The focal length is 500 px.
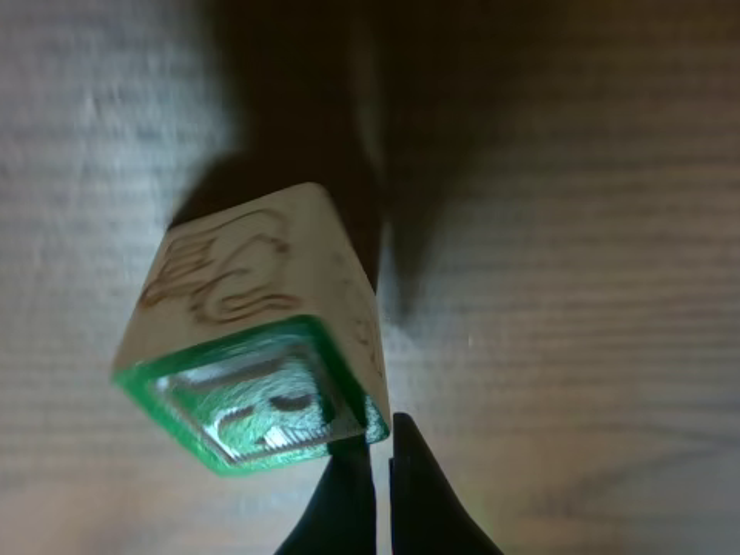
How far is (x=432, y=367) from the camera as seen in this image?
4.48 inches

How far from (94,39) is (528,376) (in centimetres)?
10.7

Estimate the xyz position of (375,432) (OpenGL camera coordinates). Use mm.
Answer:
(1, -24, -78)

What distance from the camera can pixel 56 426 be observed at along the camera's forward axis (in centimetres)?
11.9

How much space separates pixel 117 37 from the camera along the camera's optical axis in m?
0.065

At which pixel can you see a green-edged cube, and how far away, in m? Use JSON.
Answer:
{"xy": [262, 347], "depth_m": 0.066}

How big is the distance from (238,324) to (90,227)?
3.8 centimetres

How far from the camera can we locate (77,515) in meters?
0.147

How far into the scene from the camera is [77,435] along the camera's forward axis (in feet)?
0.399

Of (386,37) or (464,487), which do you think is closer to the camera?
(386,37)

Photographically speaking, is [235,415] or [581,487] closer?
[235,415]

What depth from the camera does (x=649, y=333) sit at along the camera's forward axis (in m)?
0.112

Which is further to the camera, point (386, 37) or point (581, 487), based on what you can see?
point (581, 487)

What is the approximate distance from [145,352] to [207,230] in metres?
0.023

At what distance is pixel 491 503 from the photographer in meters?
0.160

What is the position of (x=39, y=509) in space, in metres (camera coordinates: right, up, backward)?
(-0.096, -0.068, -0.144)

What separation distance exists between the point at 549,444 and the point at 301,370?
3.84 inches

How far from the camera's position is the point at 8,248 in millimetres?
85
